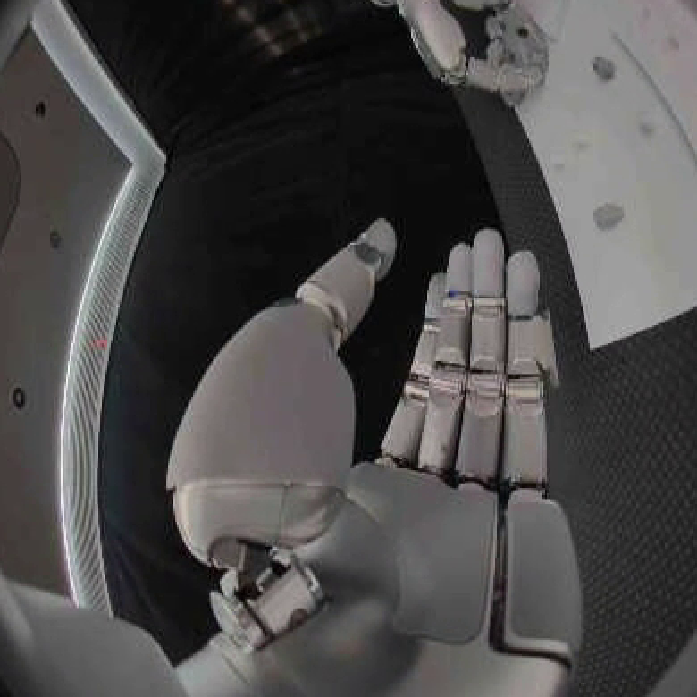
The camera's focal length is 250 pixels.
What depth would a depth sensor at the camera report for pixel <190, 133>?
45.0 inches

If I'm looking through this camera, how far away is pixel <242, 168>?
40.5 inches

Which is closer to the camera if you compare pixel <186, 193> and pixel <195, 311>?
pixel <195, 311>

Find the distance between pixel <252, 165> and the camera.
40.0 inches

